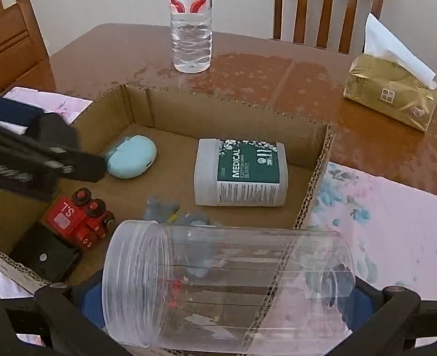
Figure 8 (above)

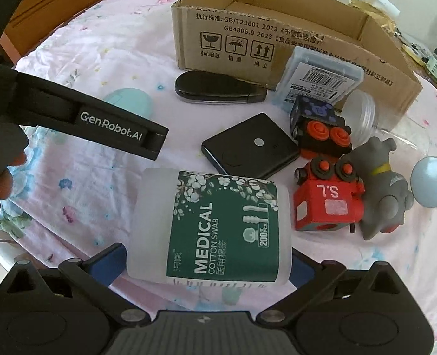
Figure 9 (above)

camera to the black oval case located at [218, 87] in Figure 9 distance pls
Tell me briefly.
Around 210 millimeters.
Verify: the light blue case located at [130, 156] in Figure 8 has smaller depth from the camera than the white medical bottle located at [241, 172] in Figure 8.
no
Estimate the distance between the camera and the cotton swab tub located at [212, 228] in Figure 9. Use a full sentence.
The camera is 113 millimeters from the cotton swab tub located at [212, 228] in Figure 9.
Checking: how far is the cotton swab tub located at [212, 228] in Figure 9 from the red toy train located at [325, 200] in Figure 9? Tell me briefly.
approx 79 millimeters
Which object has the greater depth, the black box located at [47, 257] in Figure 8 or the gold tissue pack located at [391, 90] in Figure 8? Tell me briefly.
the gold tissue pack
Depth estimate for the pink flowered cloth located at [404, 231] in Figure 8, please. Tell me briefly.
316 millimeters.
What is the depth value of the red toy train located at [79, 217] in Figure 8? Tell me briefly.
290 millimeters, roughly.
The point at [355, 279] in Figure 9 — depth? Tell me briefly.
About 76 millimeters.
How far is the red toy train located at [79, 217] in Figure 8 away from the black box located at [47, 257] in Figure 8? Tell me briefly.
Close to 52 millimeters.
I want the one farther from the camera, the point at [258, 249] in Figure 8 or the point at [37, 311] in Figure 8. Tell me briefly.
It would be the point at [258, 249] in Figure 8.
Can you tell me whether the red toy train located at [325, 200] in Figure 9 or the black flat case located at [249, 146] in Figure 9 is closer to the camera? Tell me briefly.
I'd say the red toy train.
